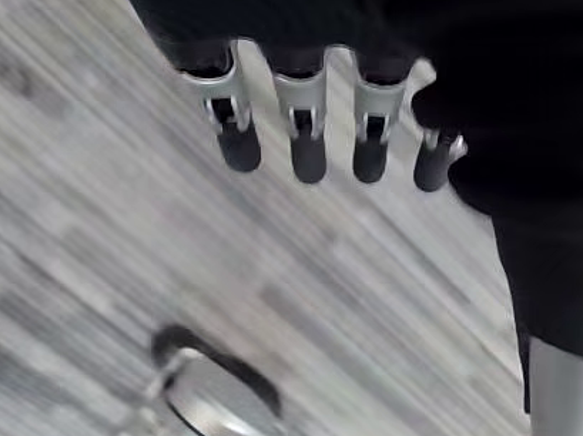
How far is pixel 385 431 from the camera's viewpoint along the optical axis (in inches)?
22.33

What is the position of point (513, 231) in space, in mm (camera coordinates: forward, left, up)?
(71, -39, -2)

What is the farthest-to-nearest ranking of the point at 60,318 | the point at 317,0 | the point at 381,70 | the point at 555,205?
the point at 60,318 → the point at 381,70 → the point at 317,0 → the point at 555,205

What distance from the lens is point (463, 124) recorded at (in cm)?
7.4

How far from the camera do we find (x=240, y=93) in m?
0.16

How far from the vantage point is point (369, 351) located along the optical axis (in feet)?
1.88

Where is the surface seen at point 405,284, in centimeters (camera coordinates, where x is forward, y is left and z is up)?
(58.1, -16.1, -9.2)

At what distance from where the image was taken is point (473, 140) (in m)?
0.07

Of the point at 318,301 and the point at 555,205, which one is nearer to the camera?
the point at 555,205

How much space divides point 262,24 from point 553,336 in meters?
0.09

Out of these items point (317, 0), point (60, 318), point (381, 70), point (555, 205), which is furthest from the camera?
point (60, 318)

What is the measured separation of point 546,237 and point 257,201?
504 millimetres

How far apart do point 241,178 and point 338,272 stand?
0.17 metres

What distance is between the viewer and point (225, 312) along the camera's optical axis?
1.780 feet

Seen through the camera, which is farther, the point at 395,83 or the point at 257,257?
the point at 257,257

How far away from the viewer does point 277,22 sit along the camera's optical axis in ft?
0.31

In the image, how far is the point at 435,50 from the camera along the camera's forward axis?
0.242 feet

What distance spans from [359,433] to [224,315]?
25.1 cm

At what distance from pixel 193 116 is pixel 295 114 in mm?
407

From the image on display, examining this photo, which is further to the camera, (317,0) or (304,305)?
(304,305)

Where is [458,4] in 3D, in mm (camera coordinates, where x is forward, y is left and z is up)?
(63, -24, 30)

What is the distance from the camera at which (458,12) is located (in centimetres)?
6.4
